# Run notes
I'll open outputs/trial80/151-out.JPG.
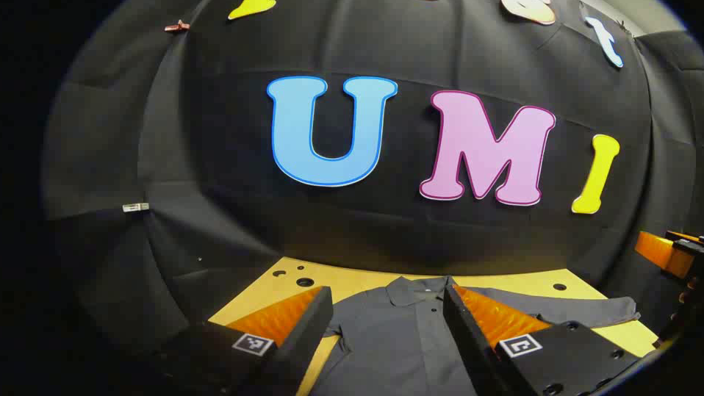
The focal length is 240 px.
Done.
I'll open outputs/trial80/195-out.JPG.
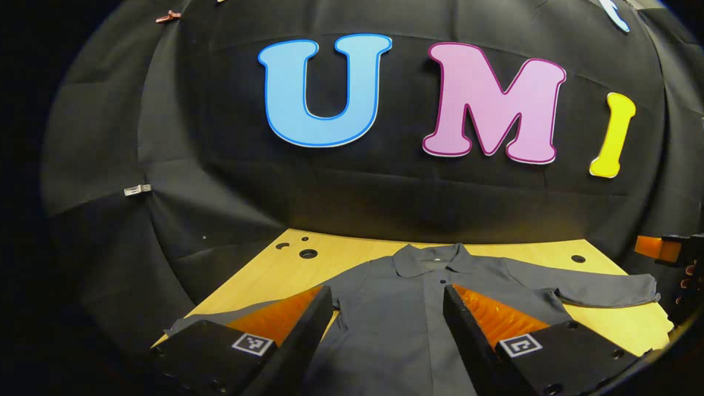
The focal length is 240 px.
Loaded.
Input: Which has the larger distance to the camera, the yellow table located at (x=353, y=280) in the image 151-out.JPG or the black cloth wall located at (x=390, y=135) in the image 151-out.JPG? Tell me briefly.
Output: Looks like the yellow table.
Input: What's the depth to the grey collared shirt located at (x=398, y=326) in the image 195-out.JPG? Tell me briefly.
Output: Somewhere near 35.5 centimeters.
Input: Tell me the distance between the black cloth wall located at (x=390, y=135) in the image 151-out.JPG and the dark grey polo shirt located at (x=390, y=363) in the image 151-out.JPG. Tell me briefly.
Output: Approximately 53.6 centimeters.
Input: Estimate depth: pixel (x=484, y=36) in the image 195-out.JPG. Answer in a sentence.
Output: I'd say 33.0 centimeters.
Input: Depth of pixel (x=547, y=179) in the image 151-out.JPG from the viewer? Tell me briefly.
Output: 44.8 centimeters or so.
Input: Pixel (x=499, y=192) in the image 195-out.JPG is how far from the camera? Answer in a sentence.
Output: It's about 49.0 centimeters away.
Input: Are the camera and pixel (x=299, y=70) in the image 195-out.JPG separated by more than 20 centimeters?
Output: yes
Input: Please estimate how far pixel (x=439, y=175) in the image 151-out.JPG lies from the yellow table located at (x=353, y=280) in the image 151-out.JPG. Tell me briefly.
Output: ~41.7 centimeters
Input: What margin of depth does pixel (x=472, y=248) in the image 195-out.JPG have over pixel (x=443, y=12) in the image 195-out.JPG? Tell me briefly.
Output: By about 26.2 centimeters.
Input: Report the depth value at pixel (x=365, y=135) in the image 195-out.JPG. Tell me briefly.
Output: About 50.2 centimeters.
